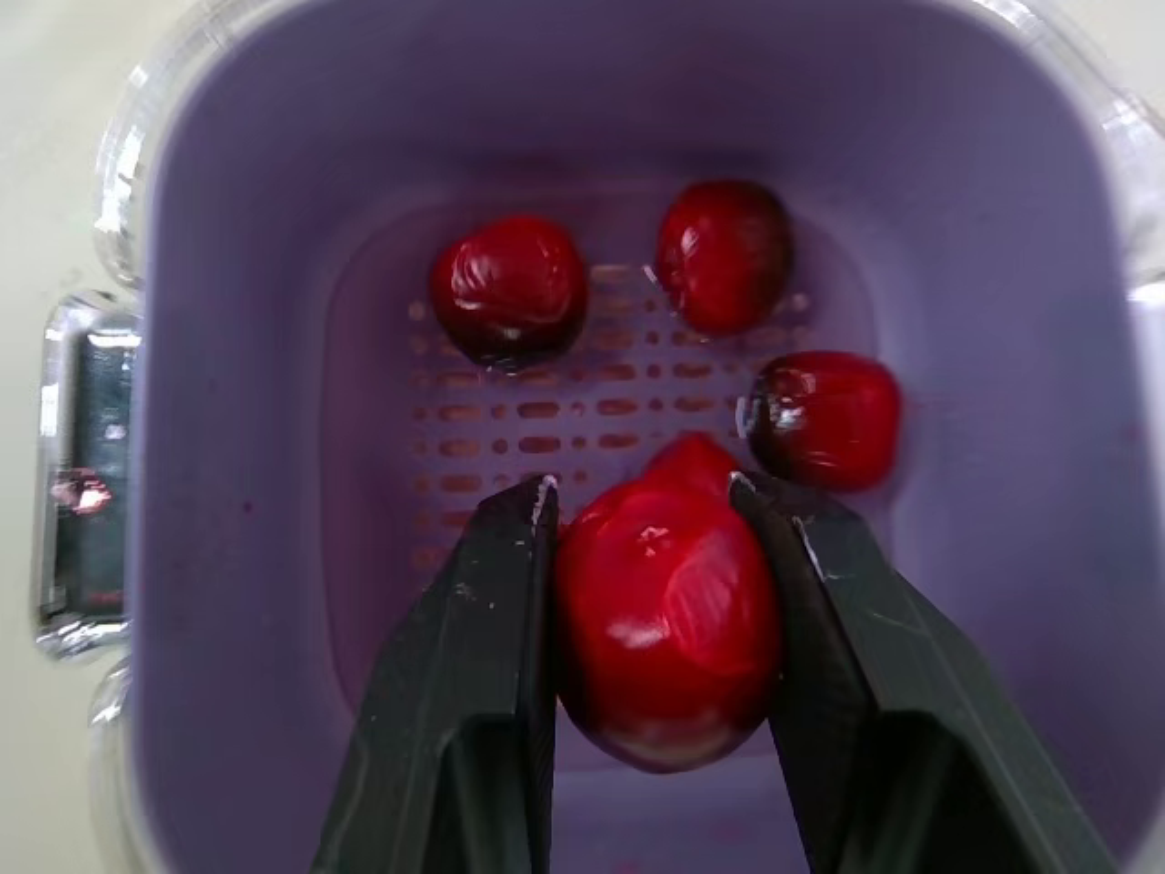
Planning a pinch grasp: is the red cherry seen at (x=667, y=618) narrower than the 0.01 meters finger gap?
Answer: No.
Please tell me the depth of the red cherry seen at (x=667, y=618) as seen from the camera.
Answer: 3 inches.
